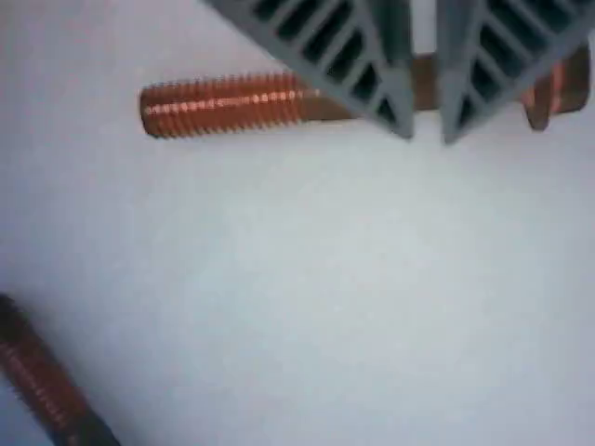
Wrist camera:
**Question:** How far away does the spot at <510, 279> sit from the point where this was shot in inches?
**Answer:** Approximately 6.4 inches.

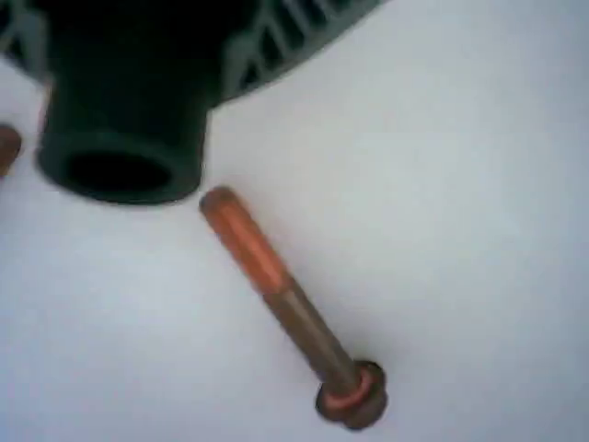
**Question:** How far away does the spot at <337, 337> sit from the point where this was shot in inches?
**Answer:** Approximately 8.1 inches.

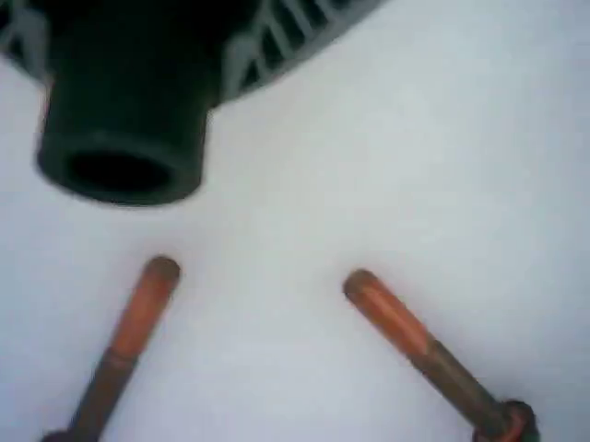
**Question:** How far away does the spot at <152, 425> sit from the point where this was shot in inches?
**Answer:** Approximately 7.4 inches.

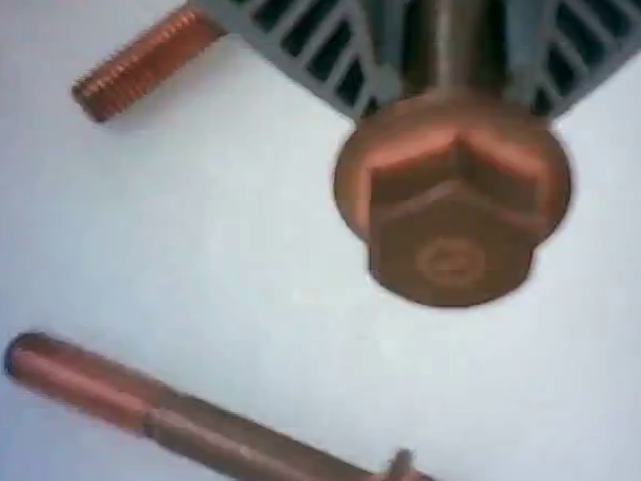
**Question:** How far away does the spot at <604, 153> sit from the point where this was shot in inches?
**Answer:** Approximately 7.8 inches.

